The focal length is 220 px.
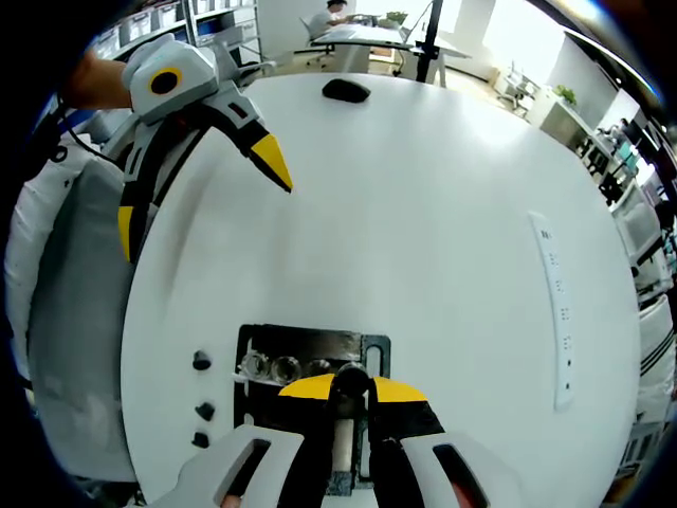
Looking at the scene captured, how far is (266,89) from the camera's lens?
0.38 m

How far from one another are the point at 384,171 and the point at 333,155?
7.4 cm

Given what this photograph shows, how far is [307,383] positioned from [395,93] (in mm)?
541

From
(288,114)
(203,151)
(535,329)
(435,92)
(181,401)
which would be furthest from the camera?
(435,92)

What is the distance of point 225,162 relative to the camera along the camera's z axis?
271mm

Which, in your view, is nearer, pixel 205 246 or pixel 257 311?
pixel 257 311

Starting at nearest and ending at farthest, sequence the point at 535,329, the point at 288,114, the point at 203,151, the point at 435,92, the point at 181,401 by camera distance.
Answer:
the point at 181,401 → the point at 535,329 → the point at 203,151 → the point at 288,114 → the point at 435,92

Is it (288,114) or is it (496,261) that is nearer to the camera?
(496,261)

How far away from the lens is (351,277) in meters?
0.21

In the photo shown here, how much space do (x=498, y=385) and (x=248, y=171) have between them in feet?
1.31

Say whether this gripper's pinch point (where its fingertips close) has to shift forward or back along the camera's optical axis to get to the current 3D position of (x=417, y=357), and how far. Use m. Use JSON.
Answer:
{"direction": "forward", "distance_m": 0.062}

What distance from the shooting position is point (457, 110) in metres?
0.37

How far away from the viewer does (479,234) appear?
0.794ft

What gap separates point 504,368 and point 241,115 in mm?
345

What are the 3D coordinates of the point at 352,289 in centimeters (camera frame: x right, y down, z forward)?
(0.3, 1.7, 20.9)

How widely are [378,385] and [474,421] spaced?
16.4 cm

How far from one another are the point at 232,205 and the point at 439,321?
26.7 centimetres

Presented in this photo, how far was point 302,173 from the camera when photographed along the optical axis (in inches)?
10.30

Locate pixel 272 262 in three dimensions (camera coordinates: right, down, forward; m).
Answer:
(-0.076, -0.008, 0.215)

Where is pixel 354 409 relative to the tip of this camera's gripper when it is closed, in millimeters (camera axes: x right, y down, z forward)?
(0, 34, 10)

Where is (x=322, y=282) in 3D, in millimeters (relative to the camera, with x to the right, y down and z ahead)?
(-25, 10, 210)

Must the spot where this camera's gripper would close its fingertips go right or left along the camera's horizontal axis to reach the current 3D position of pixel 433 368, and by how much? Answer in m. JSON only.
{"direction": "right", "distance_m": 0.074}

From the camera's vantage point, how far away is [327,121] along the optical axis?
0.31 m

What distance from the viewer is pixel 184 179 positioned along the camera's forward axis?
25.9 cm

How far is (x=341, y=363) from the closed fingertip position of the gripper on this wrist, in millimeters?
19

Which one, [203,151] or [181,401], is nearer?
[181,401]

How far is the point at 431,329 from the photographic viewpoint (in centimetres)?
19.8
